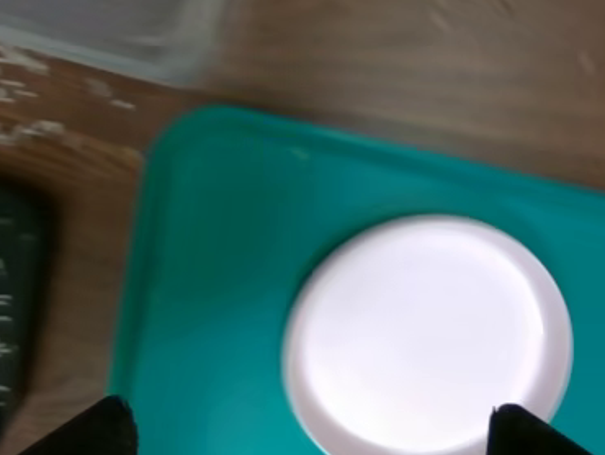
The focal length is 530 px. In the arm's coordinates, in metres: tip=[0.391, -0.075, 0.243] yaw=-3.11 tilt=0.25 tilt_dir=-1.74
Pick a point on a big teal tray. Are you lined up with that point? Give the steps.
Big teal tray: at (267, 187)
Going straight down, the gripper lands at: (295, 208)
Offset right in the picture ≈ -0.018 m
Offset up in the picture ≈ 0.014 m
Picture right, in the arm's axes = (cos(yaw), sin(yaw)) = (cos(-3.11), sin(-3.11)) = (-1.000, -0.032)
Picture up, in the arm's axes = (-sin(yaw), cos(yaw)) = (0.032, -1.000)
Move = offset right × picture right + offset up × picture up = -0.018 × (-1.000, -0.032) + 0.014 × (0.032, -1.000) = (0.018, -0.013) m
Target = tip + move = (0.391, -0.075) + (0.018, -0.013) = (0.409, -0.088) m
Distance to move = √(0.018² + (-0.013)²) = 0.022 m
Lined up (within 0.02 m)? 0.022 ≥ 0.02, so no
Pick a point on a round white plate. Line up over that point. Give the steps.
Round white plate: at (430, 324)
Going straight down, the gripper lands at: (295, 208)
Offset right in the picture ≈ 0.091 m
Offset up in the picture ≈ -0.078 m
Picture right, in the arm's axes = (cos(yaw), sin(yaw)) = (cos(-3.11), sin(-3.11)) = (-1.000, -0.032)
Picture up, in the arm's axes = (-sin(yaw), cos(yaw)) = (0.032, -1.000)
Move = offset right × picture right + offset up × picture up = 0.091 × (-1.000, -0.032) + (-0.078) × (0.032, -1.000) = (-0.093, 0.075) m
Target = tip + move = (0.391, -0.075) + (-0.093, 0.075) = (0.298, 0.000) m
Distance to move = √((-0.093)² + 0.075²) = 0.119 m
Lined up to begin with (within 0.02 m)? 0.119 ≥ 0.02, so no
